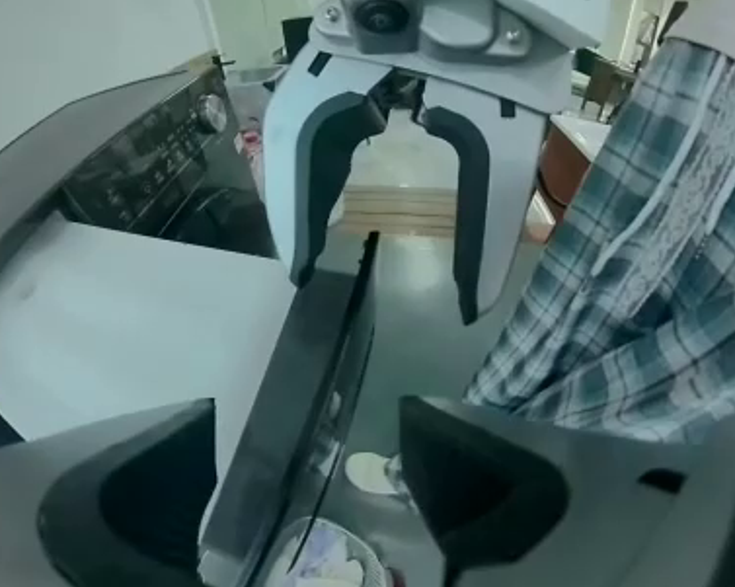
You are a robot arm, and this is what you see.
Now find how far the spot at pixel [192, 94] is from the spot at pixel [416, 283].
(1) 74.8 inches (2) 43.3 inches (3) 222.7 inches (4) 129.1 inches
(2)
How far is the spot at pixel [535, 127] away from the spot at pixel [139, 73]?
(1) 151.1 inches (2) 69.1 inches
(2)
Compute the depth of the spot at pixel [433, 131] in camera coordinates.
(1) 5.1 inches (2) 3.5 inches
(1)
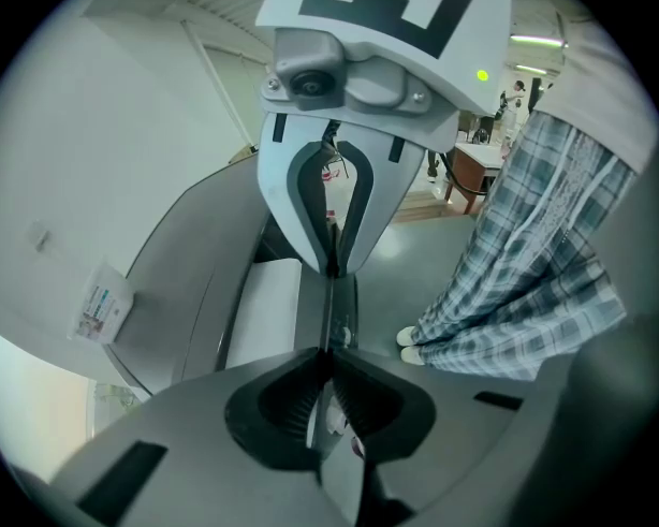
Now find how far the spot at pixel [170, 271] is from the spot at pixel [306, 259].
(1) 6.6 inches (2) 21.0 inches (3) 9.7 inches (4) 14.3 inches
(3)
How far is the spot at pixel [192, 376] away from the spot at pixel [383, 305]?
(1) 20.4 inches (2) 79.7 inches (3) 157.4 inches (4) 40.3 inches
(4)
Compute the depth of the spot at pixel [450, 324] in camera coordinates.
(1) 8.5 inches (2) 21.7 inches (3) 13.5 inches (4) 34.8 inches
(2)
